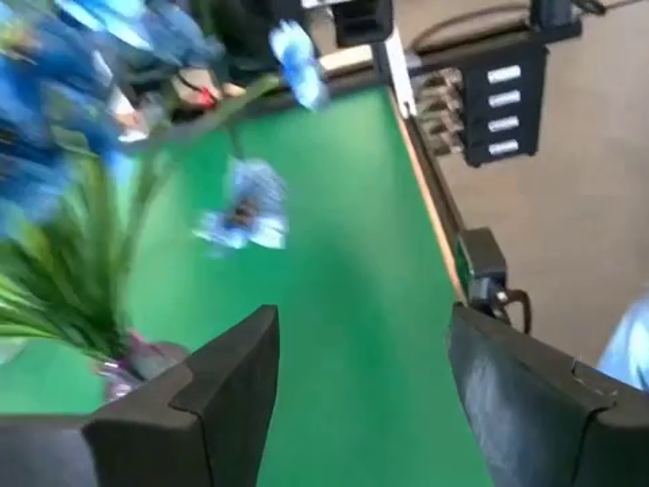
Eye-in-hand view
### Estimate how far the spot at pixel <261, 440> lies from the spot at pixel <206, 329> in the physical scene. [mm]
330 mm.

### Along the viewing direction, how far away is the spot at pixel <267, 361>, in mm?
90 mm.

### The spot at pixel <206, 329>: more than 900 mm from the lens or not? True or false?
False.

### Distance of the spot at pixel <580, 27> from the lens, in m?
0.627 m.

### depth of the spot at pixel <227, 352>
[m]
0.078 m.

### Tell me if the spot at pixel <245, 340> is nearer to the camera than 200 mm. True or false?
True.

